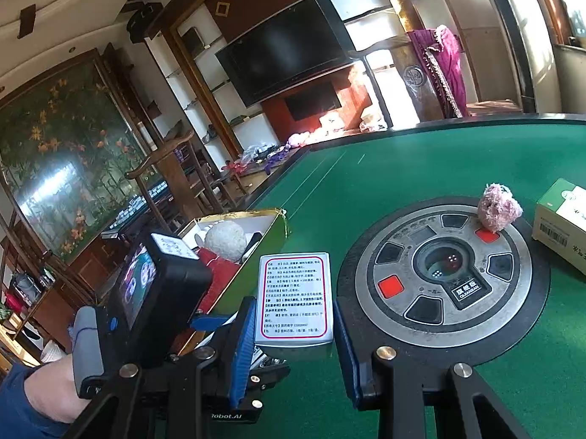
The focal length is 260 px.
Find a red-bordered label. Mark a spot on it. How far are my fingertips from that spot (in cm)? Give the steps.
Where the fingertips would meet: at (296, 308), depth: about 12.9 cm
Red-bordered label: at (294, 288), depth: about 12.1 cm
Forward = object depth - fingertip depth = 12.1 - 12.9 = -0.8 cm
Right of the fingertips: about -0.1 cm
Down from the fingertips: about -1.2 cm
Straight-line distance = sqrt(forward^2 + right^2 + down^2) = sqrt((-0.8)^2 + (-0.1)^2 + (-1.2)^2) = 1.4 cm
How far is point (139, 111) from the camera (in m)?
2.744
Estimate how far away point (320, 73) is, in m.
1.868
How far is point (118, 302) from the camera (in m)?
0.134
